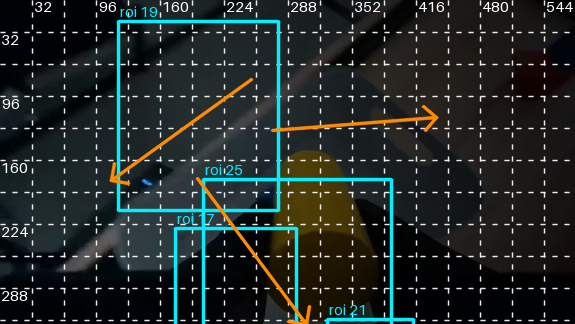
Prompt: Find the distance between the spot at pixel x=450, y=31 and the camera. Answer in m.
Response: 0.350 meters.

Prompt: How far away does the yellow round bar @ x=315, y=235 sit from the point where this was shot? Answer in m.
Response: 0.074 meters or so.

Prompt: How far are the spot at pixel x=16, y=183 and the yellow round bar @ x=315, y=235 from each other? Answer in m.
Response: The distance is about 1.493 meters.

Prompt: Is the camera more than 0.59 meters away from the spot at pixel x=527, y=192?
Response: No

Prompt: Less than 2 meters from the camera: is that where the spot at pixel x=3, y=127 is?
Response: Yes

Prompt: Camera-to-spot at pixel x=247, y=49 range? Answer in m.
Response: About 1.449 meters from the camera.

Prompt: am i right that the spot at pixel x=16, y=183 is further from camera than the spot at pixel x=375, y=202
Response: Yes

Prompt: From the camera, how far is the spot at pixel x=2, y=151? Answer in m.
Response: The spot at pixel x=2, y=151 sits about 1.191 meters away.

